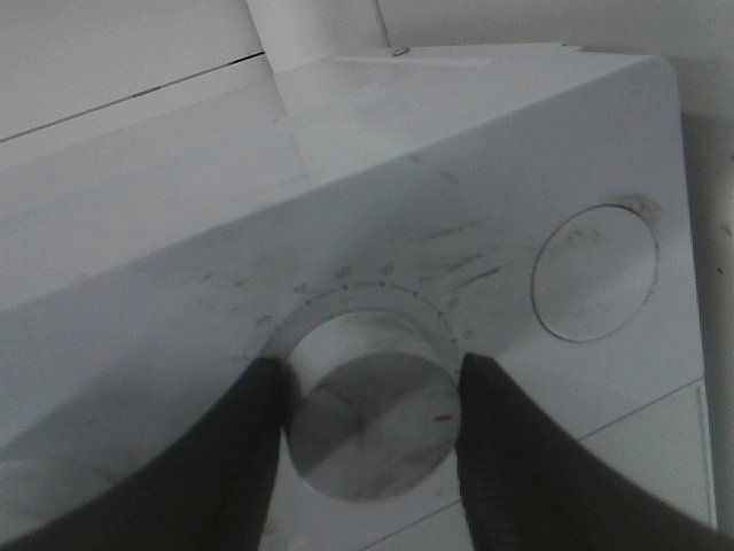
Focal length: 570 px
the round button at pixel column 594, row 272 left or right of hand: Right.
the round button at pixel column 594, row 272 offset above or below gripper aim (wrist camera): Up by 0.02 meters.
approach-axis distance from the fingertips to the round button at pixel column 594, row 272: 0.03 meters.
